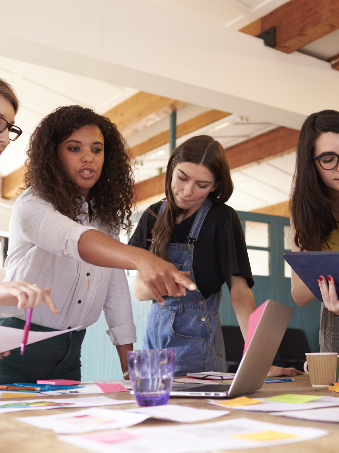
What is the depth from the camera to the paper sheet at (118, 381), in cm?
137.8
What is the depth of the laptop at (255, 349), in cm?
106.3
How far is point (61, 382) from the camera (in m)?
1.314
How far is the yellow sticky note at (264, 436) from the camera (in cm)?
61.0
